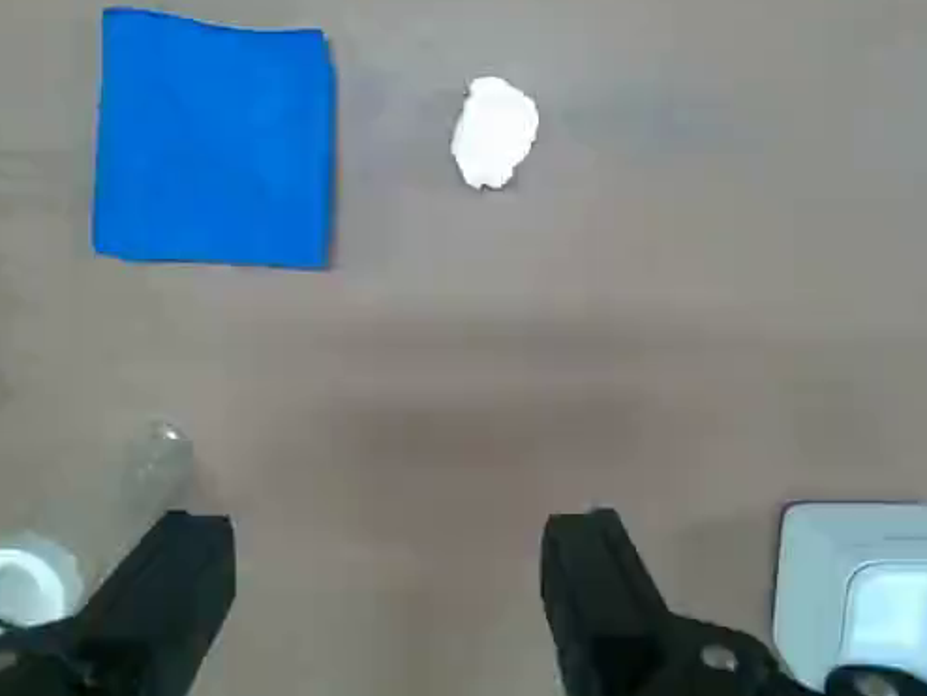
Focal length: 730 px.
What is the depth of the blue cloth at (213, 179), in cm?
55.9
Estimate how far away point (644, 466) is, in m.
0.62
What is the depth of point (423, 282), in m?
0.60
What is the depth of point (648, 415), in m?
0.62
